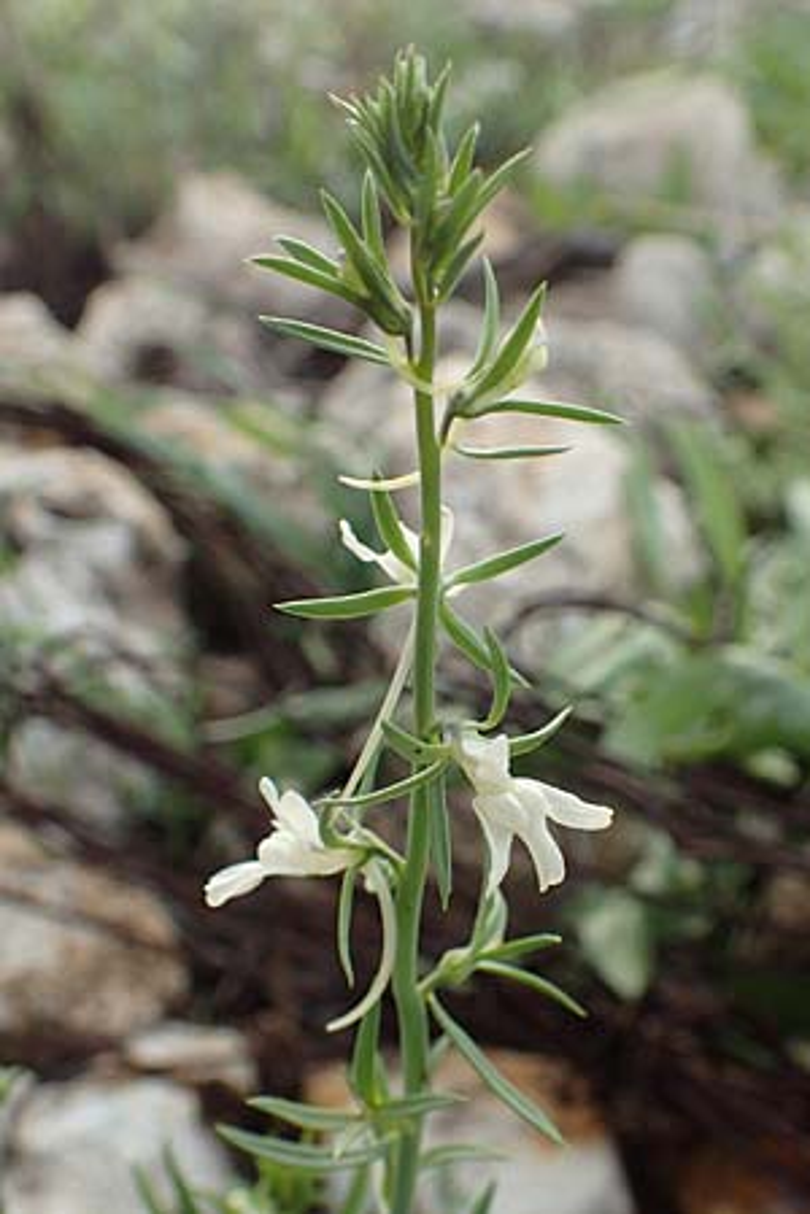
| range to the limestone rock seen at (665,149) | 724 mm. |
| farther one between the flower petal seen at (544,853) and point (525,505) | Point (525,505). |
| less depth (the white flower seen at (311,861) vs point (6,870)) | The white flower seen at (311,861). |
| lens-to-point (58,9) distance | 643 mm. |
